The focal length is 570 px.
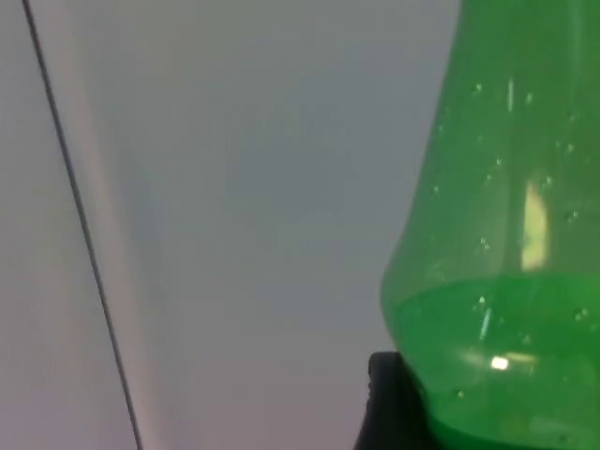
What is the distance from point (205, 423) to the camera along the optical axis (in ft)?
1.302

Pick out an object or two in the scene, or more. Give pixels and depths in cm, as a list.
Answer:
- grey partition wall (234, 187): 36.7 cm

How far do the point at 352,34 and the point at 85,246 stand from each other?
197 millimetres

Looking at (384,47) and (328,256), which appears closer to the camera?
(384,47)

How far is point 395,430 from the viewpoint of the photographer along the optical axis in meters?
0.084

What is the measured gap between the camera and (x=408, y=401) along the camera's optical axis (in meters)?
0.092

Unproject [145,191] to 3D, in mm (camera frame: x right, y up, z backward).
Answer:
(-95, 26, -347)

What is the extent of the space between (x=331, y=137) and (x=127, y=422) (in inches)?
8.63

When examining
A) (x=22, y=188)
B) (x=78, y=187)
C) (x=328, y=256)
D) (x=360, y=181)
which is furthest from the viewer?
(x=328, y=256)

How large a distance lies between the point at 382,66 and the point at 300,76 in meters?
0.049

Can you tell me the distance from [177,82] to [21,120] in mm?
87

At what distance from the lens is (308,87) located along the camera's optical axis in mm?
346

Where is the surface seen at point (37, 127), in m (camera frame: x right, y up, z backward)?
(-0.143, 0.058, -0.310)

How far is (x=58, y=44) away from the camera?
1.037 feet

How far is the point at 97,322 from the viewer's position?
345 millimetres

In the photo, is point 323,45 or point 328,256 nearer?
point 323,45

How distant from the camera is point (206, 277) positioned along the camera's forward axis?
1.240 ft

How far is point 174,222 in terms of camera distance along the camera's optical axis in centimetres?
35.8
